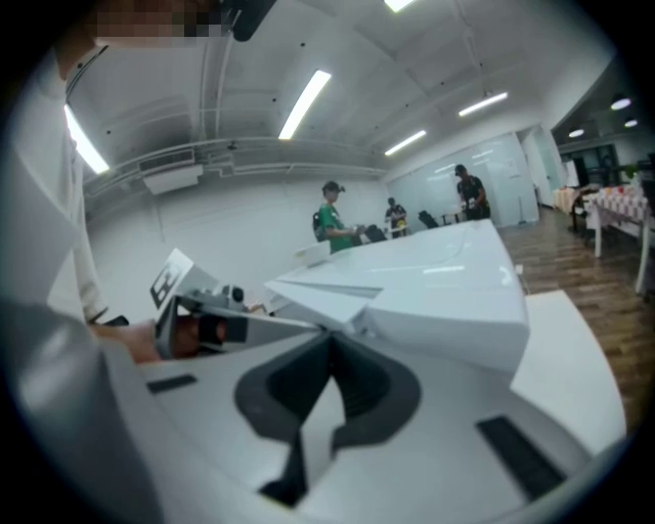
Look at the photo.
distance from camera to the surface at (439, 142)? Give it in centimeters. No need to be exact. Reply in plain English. The surface at (439, 142) has a depth from the camera of 338 cm.
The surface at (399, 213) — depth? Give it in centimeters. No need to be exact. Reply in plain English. The depth of the surface at (399, 213) is 373 cm.
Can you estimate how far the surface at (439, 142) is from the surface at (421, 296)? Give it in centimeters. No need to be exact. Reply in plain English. The distance of the surface at (421, 296) from the surface at (439, 142) is about 572 cm.
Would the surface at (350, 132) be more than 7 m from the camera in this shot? no
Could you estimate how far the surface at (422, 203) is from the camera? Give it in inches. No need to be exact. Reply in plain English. From where the picture was taken, the surface at (422, 203) is about 177 in away.
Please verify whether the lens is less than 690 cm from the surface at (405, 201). yes
